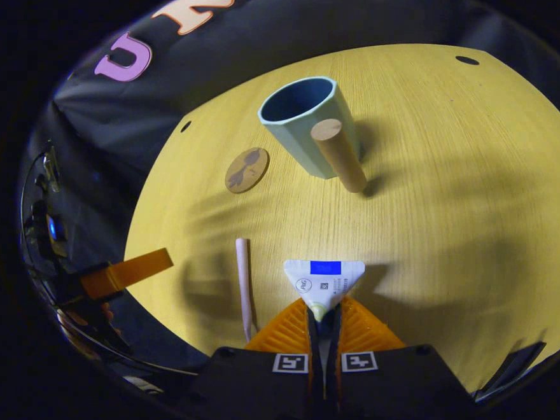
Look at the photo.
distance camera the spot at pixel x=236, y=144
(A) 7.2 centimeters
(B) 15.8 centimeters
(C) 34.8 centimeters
(C) 34.8 centimeters
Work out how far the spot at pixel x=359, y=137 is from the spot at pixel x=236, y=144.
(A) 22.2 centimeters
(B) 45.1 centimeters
(A) 22.2 centimeters
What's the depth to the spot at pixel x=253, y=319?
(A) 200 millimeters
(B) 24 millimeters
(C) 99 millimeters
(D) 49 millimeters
(A) 200 millimeters
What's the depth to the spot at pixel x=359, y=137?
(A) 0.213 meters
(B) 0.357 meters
(A) 0.213 meters
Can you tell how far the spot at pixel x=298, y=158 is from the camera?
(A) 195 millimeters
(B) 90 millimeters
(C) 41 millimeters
(A) 195 millimeters
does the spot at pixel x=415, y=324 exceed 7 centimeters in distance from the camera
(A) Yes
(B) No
(A) Yes
